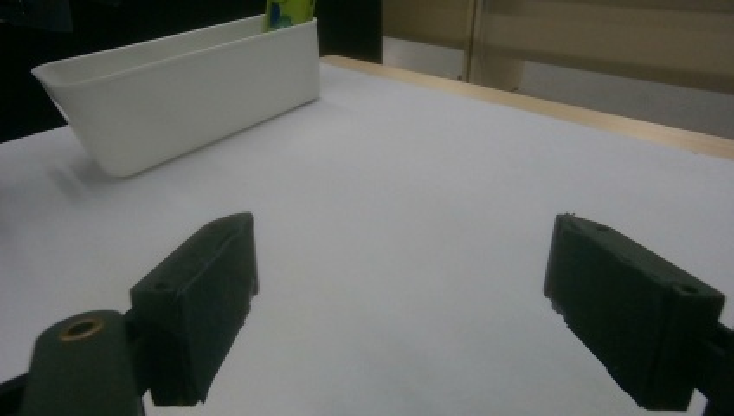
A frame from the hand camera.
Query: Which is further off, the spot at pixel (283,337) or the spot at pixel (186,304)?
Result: the spot at pixel (283,337)
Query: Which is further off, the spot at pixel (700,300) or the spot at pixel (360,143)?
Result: the spot at pixel (360,143)
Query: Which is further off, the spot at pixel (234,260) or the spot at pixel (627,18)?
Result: the spot at pixel (627,18)
